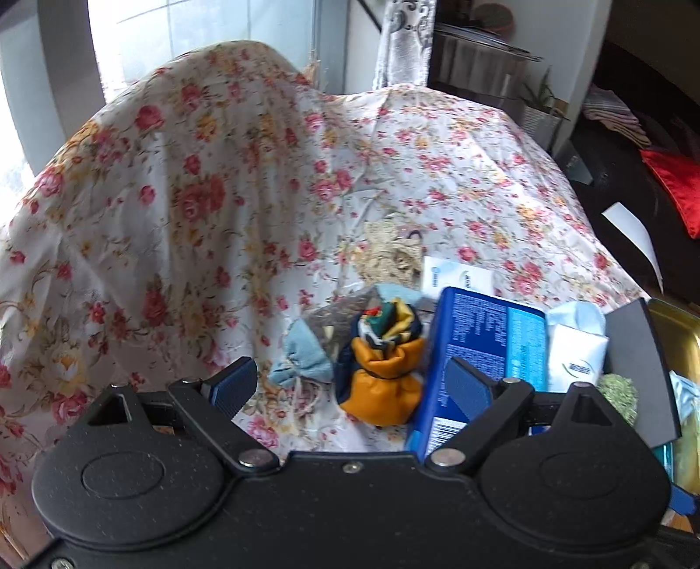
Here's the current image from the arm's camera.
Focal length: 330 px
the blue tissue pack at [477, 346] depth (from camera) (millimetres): 213
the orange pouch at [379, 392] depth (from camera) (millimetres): 197
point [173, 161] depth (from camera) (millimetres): 196
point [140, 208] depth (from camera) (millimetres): 175
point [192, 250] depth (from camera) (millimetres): 219
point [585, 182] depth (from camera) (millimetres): 771
